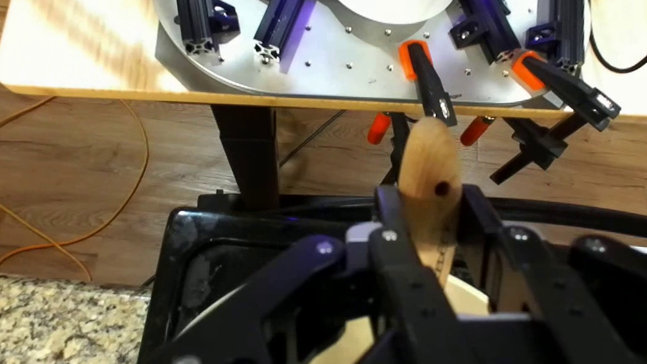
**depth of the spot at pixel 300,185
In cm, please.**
It's roughly 135.0 centimeters from the lens.

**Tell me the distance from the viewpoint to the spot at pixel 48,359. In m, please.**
Approximately 0.378 meters.

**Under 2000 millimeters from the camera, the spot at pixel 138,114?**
Yes.

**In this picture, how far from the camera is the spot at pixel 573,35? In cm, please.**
About 44.6 centimeters from the camera.

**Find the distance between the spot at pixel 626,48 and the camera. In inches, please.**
19.2 inches or so.

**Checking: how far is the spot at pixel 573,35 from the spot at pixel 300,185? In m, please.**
About 0.972 meters, straight-line.

